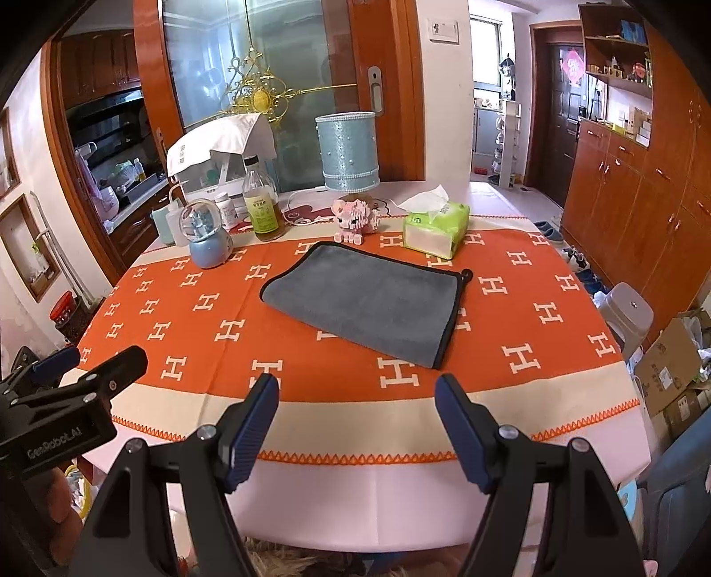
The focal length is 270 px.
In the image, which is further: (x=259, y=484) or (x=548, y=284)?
(x=548, y=284)

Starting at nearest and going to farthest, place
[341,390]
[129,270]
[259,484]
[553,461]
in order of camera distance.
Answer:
1. [553,461]
2. [259,484]
3. [341,390]
4. [129,270]

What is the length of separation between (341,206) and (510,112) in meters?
2.93

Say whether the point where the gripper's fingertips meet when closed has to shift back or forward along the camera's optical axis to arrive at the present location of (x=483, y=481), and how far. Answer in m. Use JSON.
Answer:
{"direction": "back", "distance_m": 0.064}

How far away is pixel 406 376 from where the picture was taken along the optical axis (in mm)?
323

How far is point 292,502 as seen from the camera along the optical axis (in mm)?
225

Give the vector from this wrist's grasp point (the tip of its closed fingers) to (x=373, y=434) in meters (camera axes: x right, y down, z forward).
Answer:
(0.017, 0.107, 0.147)

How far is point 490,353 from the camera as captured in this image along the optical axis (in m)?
0.33

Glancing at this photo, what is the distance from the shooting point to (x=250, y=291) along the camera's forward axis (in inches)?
18.49

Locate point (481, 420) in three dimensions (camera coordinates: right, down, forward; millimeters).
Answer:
(45, 42, 85)

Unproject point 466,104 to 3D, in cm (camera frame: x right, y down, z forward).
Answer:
(33.0, -60.4, 60.4)

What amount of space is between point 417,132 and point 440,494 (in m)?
0.86

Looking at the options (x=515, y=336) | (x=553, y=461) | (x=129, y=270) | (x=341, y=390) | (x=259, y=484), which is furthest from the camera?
(x=129, y=270)

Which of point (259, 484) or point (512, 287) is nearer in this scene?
point (259, 484)

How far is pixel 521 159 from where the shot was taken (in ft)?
7.96

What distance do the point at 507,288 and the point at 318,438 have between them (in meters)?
0.37

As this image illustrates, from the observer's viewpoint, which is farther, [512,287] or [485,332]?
[512,287]

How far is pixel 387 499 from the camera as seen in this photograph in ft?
0.73

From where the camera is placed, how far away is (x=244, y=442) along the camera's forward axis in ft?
0.27

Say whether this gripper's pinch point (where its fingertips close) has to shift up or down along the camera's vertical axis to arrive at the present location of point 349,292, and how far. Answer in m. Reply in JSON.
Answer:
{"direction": "up", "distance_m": 0.057}

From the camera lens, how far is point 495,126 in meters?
2.46

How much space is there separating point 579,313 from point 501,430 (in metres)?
0.43

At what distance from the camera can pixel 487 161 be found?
2.76m

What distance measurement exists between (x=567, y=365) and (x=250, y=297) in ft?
1.72

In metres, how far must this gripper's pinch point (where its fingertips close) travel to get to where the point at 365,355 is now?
0.23

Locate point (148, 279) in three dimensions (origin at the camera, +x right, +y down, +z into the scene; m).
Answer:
(-0.546, -0.067, 0.557)

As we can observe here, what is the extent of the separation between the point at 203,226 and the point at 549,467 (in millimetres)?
626
